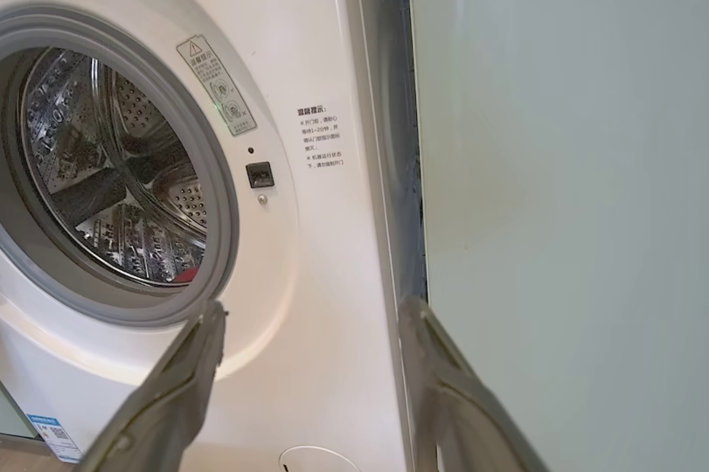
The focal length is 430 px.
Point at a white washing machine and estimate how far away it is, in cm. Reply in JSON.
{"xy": [217, 97], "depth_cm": 35.0}
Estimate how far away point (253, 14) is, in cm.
29.7
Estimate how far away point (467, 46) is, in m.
0.282
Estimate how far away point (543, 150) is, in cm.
30.3
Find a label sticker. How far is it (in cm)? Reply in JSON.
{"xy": [198, 53], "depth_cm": 33.8}
